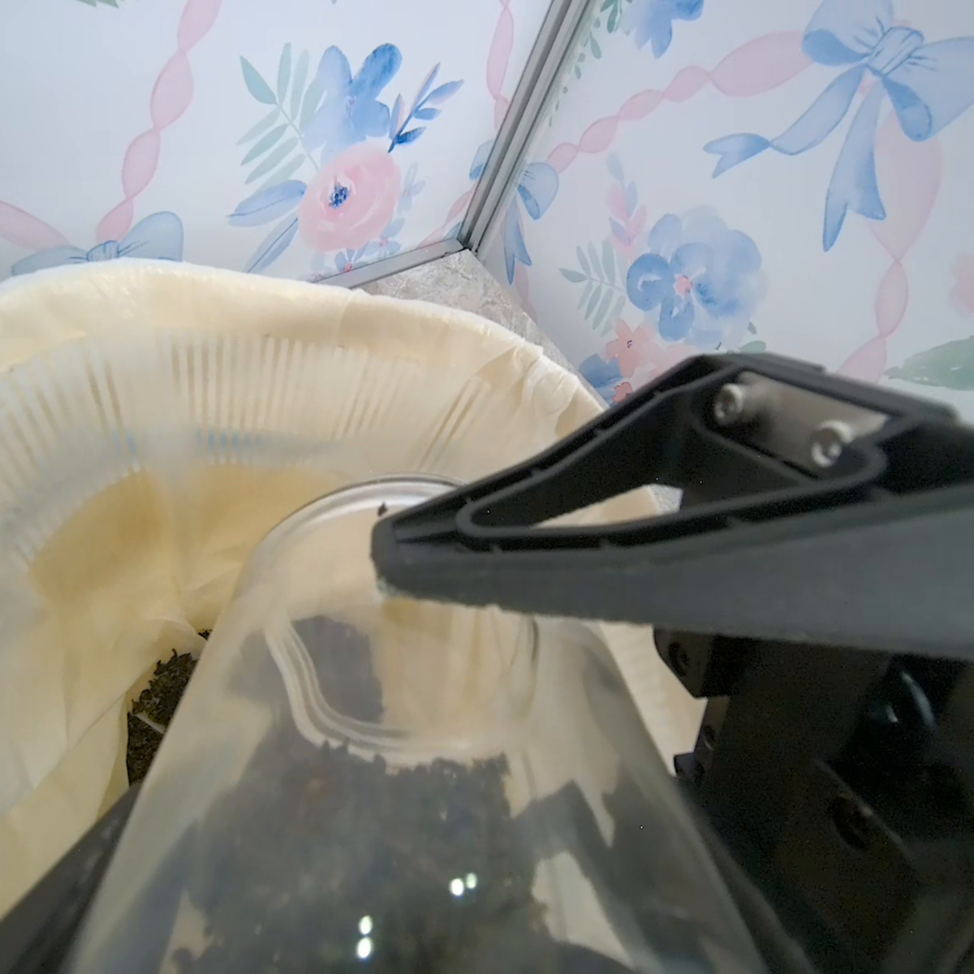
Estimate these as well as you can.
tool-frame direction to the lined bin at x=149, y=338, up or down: Up.
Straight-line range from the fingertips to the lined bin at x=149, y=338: 0.17 metres.
